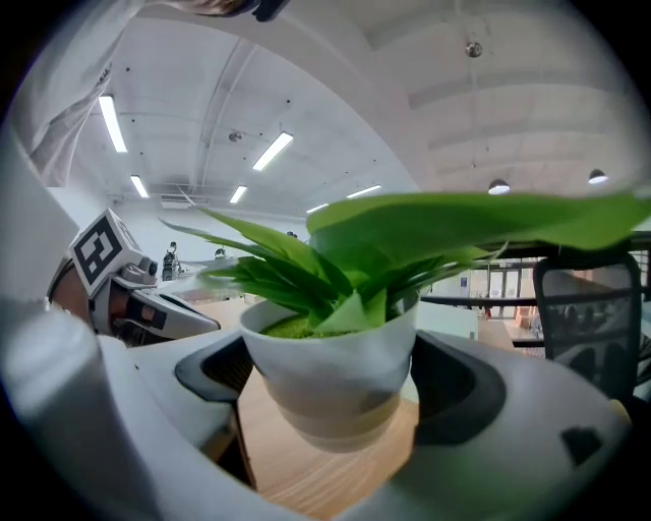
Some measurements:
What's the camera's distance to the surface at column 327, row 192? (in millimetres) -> 6255 mm
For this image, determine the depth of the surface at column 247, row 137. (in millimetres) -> 2586 mm
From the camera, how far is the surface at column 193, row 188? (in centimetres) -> 353.3 cm
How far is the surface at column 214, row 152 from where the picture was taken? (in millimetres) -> 2660 mm
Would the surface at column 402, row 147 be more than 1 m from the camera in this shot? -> yes
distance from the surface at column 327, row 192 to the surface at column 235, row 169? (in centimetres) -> 366.9 cm
